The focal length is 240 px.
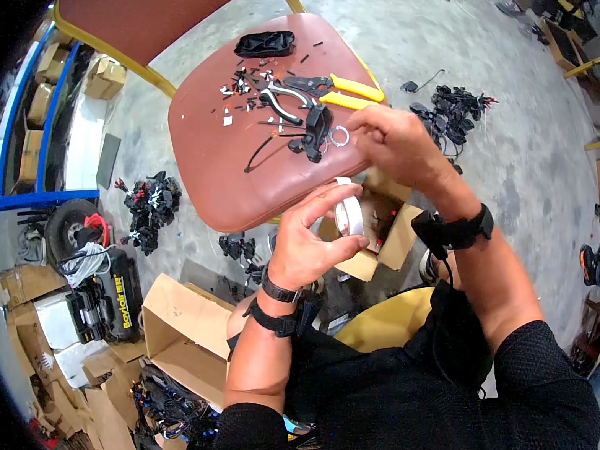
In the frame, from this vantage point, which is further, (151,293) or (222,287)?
(222,287)

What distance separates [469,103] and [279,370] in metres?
0.96

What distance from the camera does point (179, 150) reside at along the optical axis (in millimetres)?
407

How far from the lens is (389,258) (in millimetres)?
644

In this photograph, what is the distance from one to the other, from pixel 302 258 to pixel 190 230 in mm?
832

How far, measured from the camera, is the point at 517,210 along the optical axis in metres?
0.60

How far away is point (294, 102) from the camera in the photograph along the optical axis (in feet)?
1.14

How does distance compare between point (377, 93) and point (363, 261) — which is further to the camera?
point (363, 261)

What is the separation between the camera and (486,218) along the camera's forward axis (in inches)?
8.26

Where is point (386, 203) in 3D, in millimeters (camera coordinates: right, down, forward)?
(277, -69, 722)

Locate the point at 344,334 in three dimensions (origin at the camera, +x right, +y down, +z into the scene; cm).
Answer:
(11.1, 28.5, 55.3)

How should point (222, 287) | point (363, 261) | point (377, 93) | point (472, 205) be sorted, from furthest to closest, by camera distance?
1. point (222, 287)
2. point (363, 261)
3. point (377, 93)
4. point (472, 205)

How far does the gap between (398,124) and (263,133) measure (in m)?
0.22

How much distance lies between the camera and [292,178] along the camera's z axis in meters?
0.35

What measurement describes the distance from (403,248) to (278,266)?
465 mm

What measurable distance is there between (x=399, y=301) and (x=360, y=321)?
11.4 cm

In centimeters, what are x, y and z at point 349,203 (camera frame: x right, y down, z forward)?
(5.6, -2.4, 26.1)

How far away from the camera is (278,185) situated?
358 millimetres

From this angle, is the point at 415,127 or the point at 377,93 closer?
the point at 415,127

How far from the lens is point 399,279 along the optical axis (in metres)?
0.76

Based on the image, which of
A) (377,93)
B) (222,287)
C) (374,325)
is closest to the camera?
(377,93)

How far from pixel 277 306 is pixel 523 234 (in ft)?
3.01

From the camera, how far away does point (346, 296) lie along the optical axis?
0.80 m
